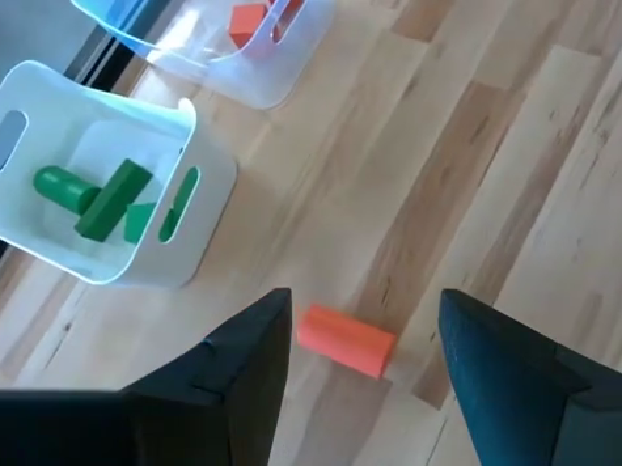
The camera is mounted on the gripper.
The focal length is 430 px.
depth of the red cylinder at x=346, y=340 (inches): 10.8
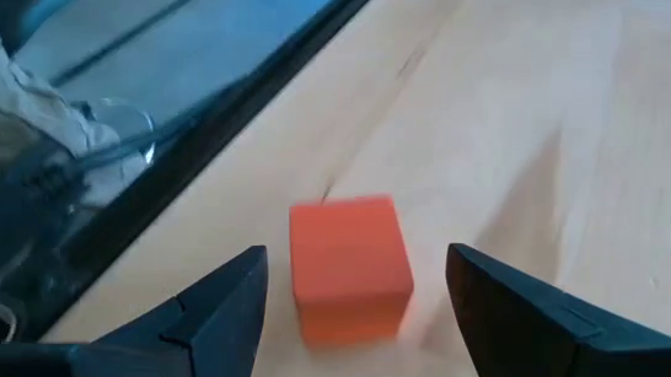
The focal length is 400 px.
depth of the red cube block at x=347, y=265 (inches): 3.8
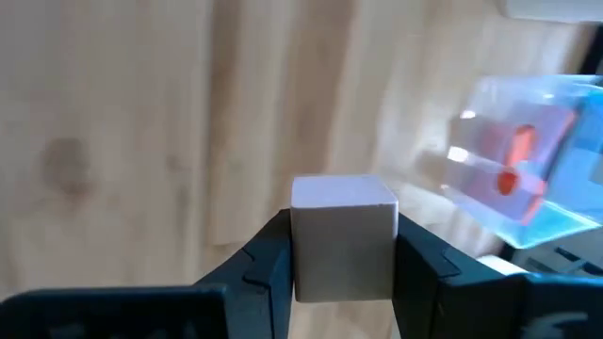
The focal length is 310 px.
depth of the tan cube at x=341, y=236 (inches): 3.3
